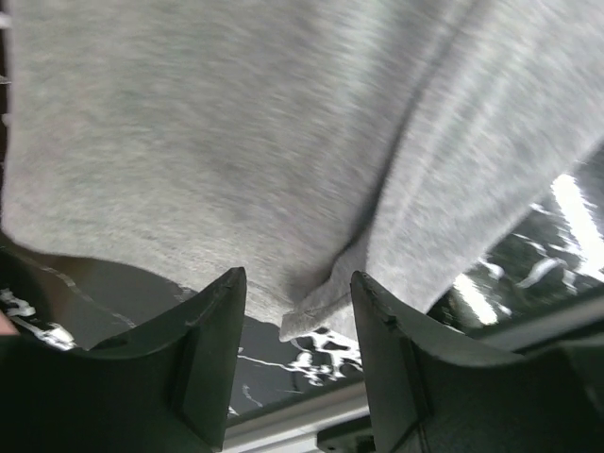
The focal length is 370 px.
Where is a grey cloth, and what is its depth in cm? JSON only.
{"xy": [309, 142], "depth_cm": 14.6}
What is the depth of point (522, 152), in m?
0.14
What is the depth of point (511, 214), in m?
0.16
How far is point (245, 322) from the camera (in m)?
0.22
